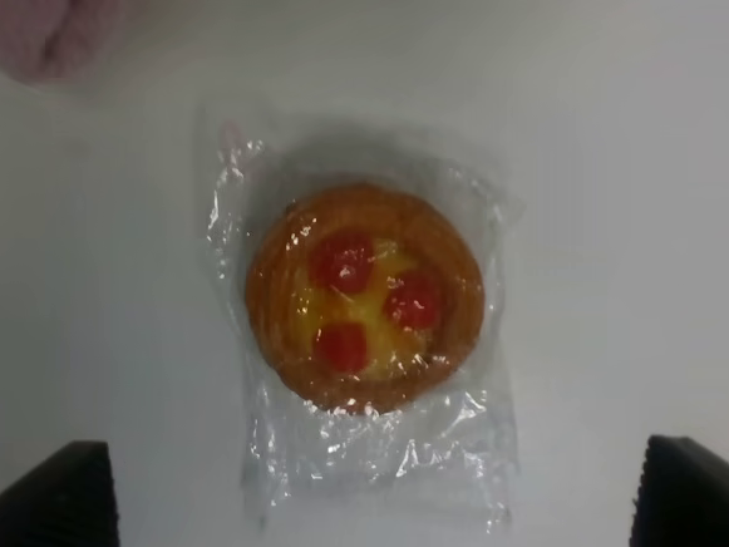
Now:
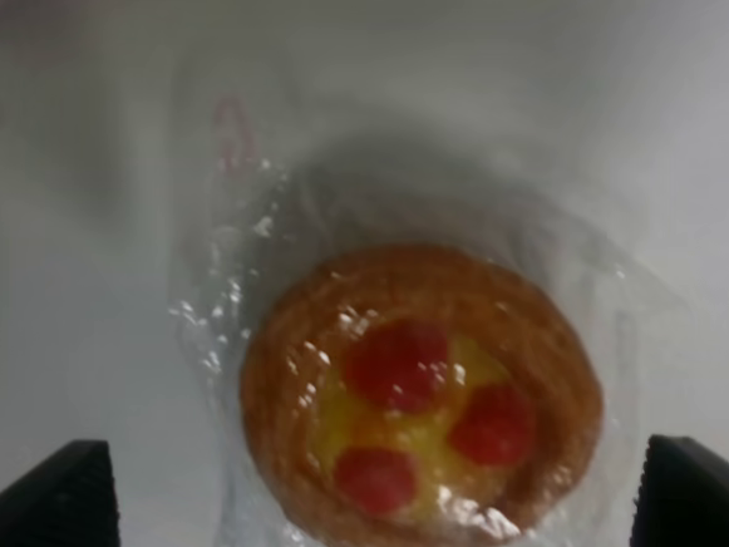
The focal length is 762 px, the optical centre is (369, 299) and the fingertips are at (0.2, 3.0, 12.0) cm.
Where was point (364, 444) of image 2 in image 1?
[328, 322]
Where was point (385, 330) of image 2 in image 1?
[330, 237]
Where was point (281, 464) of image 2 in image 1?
[276, 342]
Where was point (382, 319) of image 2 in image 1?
[327, 230]
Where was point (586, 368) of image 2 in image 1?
[463, 248]
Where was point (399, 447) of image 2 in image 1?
[352, 320]
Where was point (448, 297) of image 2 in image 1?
[368, 211]
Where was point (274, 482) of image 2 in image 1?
[273, 360]
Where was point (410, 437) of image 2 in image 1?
[358, 312]
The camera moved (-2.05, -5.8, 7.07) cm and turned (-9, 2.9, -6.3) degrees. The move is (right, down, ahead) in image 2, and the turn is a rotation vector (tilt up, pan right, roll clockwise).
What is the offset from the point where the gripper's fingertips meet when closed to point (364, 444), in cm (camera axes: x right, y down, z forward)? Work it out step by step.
In image 1: (328, 322)
Lens distortion: small
Without the rotation = (328, 322) rotated by (9, -2.9, 6.3) degrees = (293, 195)
Shift in y = 195 - 444 = -249 px
Pixels from centre = 195 - 299 = -104 px
Depth = (focal length * move down - pixels from centre * move ahead) / shift = (762 * (-5.8) - (-104) * 7.07) / (-249) = (-4419.6 - (-735.28)) / (-249) = -3684.32 / (-249) = 14.8 cm
Right of the camera = (x - centre x) * depth / focal length = (364 - 369) * 14.8 / 762 = -0.1 cm
Down from the camera = (y - centre y) * depth / focal length = (444 - 299) * 14.8 / 762 = 2.8 cm
Offset = (right, down, depth) - fingertips = (-0.1, 2.8, 14.8) - (0.2, 3.0, 12.0) = (-0.3, -0.2, 2.8) cm
If I closed now, would that point be between the fingertips? no
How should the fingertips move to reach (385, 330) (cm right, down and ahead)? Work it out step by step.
In image 1: (330, 237)
Lens distortion: small
Without the rotation = (330, 237) rotated by (9, -2.9, 6.3) degrees = (304, 107)
Shift in y = 107 - 330 = -223 px
Pixels from centre = 107 - 299 = -192 px
Depth = (focal length * move down - pixels from centre * move ahead) / shift = (762 * (-5.8) - (-192) * 7.07) / (-223) = (-4419.6 - (-1357.44)) / (-223) = -3062.16 / (-223) = 13.7 cm
Right of the camera = (x - centre x) * depth / focal length = (385 - 369) * 13.7 / 762 = 0.3 cm
Down from the camera = (y - centre y) * depth / focal length = (330 - 299) * 13.7 / 762 = 0.6 cm
Offset = (right, down, depth) - fingertips = (0.3, 0.6, 13.7) - (0.2, 3.0, 12.0) = (0.1, -2.4, 1.7) cm
If I closed now, would that point be between the fingertips? no
